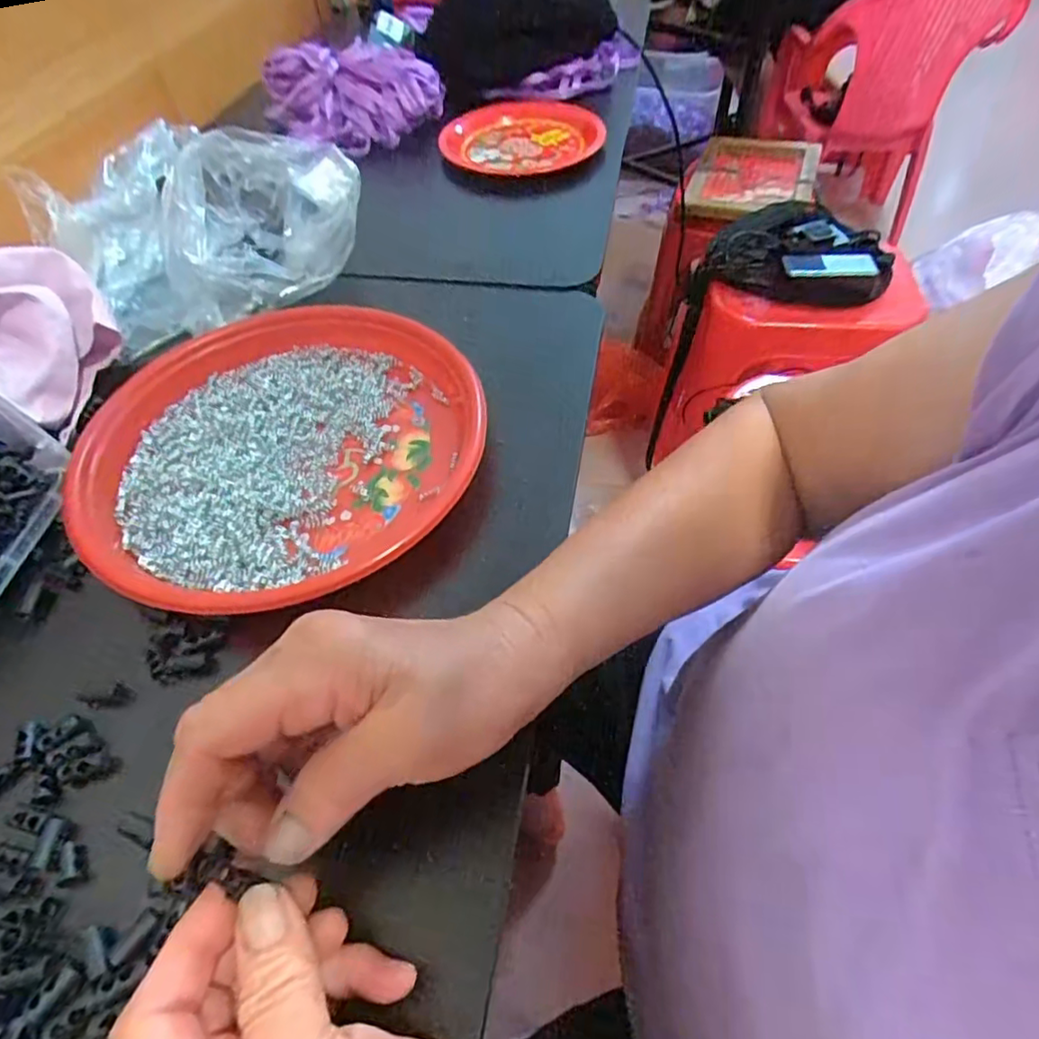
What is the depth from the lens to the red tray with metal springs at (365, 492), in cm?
37.0
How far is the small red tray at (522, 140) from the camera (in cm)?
62.8
